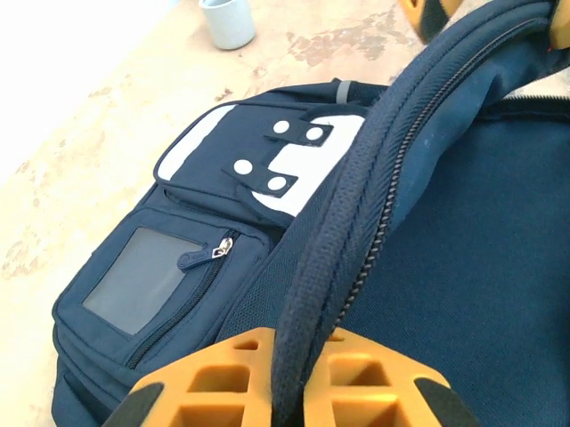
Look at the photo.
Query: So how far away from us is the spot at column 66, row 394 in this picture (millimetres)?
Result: 243 mm
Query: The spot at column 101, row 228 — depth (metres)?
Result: 0.410 m
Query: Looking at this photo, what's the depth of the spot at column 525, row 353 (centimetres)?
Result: 14.6 cm
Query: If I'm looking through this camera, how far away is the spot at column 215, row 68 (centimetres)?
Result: 56.0 cm
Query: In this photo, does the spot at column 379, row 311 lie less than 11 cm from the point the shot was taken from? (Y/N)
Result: N
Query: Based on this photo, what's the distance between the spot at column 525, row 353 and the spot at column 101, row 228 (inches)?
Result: 16.3 in
